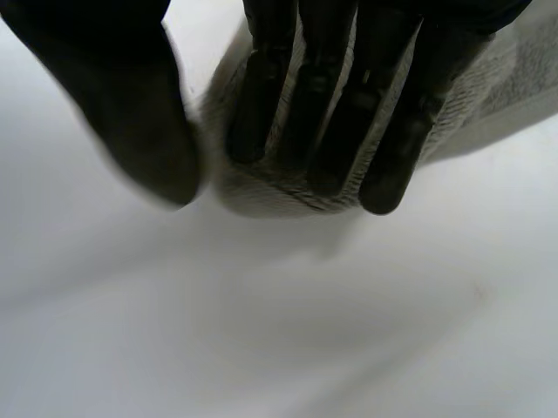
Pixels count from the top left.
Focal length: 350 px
Question: How far away does the spot at (401, 367) sit from the point where this was shot? Roughly is fine.
Answer: 18cm

Question: Is the spot at (137, 310) nearer than 9.4cm to the camera or not?
Answer: no

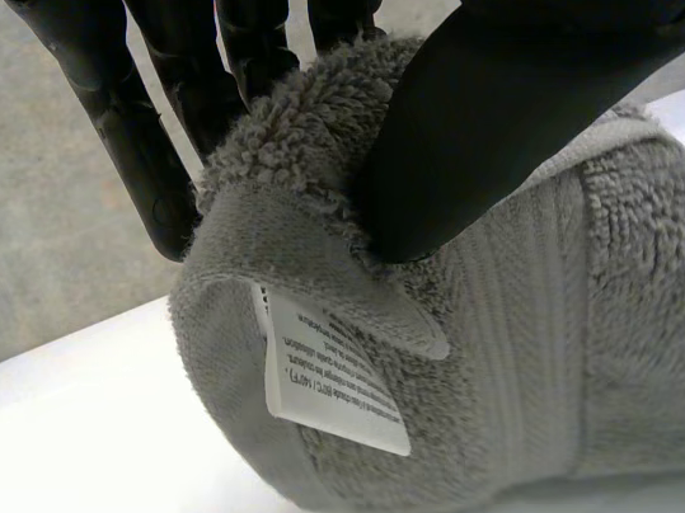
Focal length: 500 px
Question: How far away does the spot at (89, 502) sit from the point where this was shot? Roughly is fine.
Answer: 32cm

Question: Is the spot at (109, 246) nearer than 100cm to the camera or not?
Answer: yes

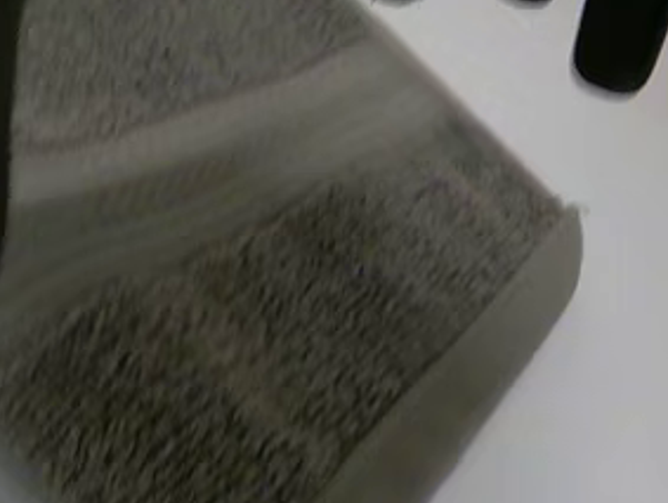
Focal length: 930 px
Question: How far away does the spot at (522, 331) sit from the point where this was shot? Roughly is fine.
Answer: 27cm

Question: Is the spot at (15, 305) nearer than 10cm to the camera or not?
Answer: no

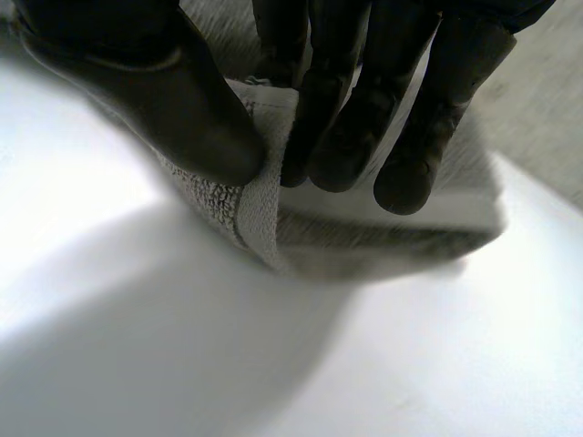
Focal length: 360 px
Question: How far away does the spot at (124, 329) sit from the point where this was shot? Roughly is fine.
Answer: 11cm

Question: Is the spot at (537, 86) nearer than 30cm to the camera or not?
Answer: no

